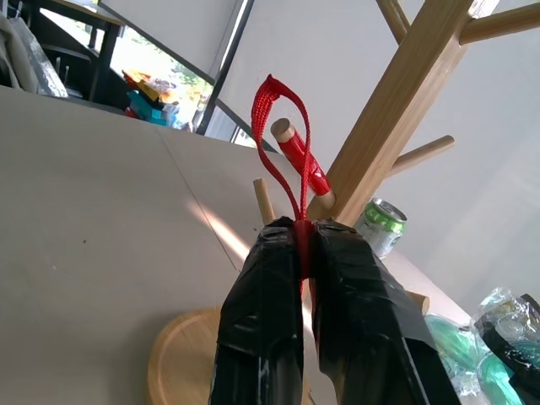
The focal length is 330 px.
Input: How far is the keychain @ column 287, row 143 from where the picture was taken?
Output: Its depth is about 127 millimeters.
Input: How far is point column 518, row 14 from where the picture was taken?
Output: Its depth is about 129 millimeters.
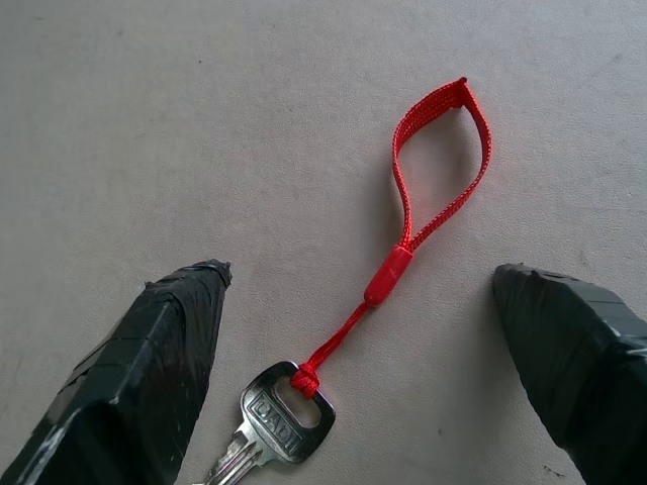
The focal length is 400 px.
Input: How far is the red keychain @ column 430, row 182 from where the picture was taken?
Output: Its depth is about 114 millimeters.
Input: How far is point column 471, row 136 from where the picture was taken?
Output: Its depth is about 116 millimeters.
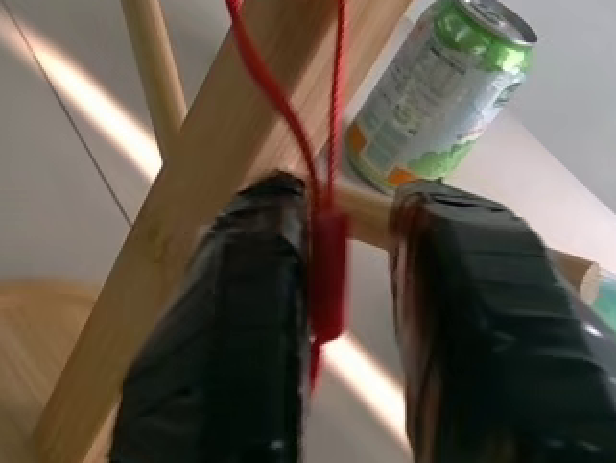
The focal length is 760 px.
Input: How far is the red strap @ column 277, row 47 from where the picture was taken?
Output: Its depth is about 131 millimeters.
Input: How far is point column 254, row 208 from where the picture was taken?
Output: Its depth is about 87 millimeters.
